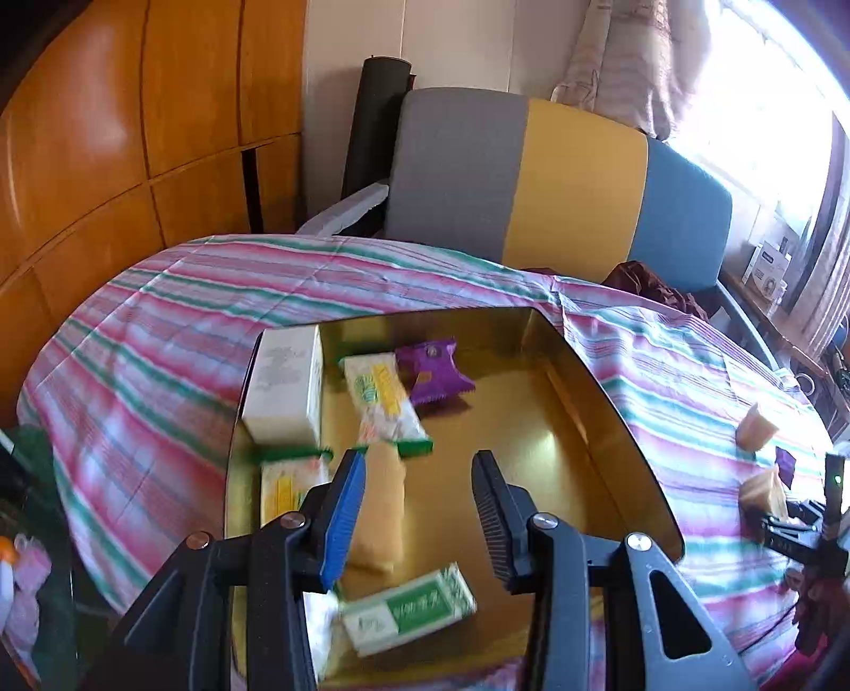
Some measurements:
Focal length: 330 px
(1) Out of the green-labelled carton seen at (x=409, y=608) and the table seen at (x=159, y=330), which is closer in?
Solution: Looks like the green-labelled carton.
(2) What's the distance from my viewpoint to the white carton seen at (x=287, y=383)?
Solution: Close to 226 millimeters.
(3) how far away is the purple packet from the camera in this shot
Solution: Depth: 275 millimeters.
(4) Report the depth value at the yellow sponge.
Solution: Depth: 161 millimeters.
(5) From the camera, how far is the gold-lined box?
Solution: 266 millimeters.
